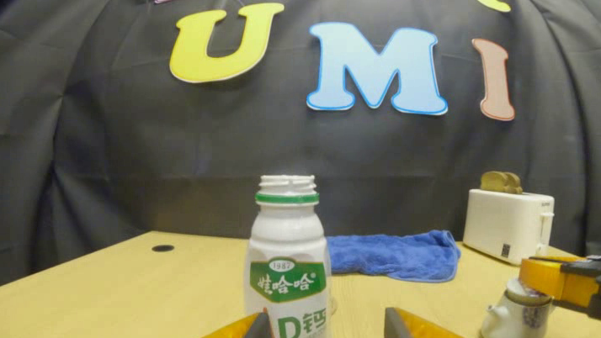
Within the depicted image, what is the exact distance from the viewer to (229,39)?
61.7 cm

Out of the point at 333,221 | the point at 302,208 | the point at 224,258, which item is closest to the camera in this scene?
the point at 302,208

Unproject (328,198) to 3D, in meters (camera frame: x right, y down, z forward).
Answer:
(0.065, 0.076, 0.609)

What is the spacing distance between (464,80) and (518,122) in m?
0.235

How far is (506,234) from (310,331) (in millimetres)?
484

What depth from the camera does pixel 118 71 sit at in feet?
2.034

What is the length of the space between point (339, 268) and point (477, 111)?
1.910ft

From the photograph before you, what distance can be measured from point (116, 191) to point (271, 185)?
716mm

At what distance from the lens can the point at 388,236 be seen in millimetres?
548

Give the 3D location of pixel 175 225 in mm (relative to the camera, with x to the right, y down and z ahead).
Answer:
(-344, 166, 655)

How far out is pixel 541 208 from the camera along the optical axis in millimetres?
352

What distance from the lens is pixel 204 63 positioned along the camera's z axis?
614mm

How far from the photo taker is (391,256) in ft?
1.431

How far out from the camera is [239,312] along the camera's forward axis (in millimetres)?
293

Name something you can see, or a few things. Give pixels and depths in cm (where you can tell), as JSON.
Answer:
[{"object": "little white teapot", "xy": [515, 319], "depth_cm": 14.7}, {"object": "water bottle", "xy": [288, 286]}, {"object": "wooden bench", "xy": [76, 319]}]

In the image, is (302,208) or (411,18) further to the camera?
(411,18)

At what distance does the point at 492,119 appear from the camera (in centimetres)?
59.1

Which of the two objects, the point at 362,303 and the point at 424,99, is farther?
the point at 424,99
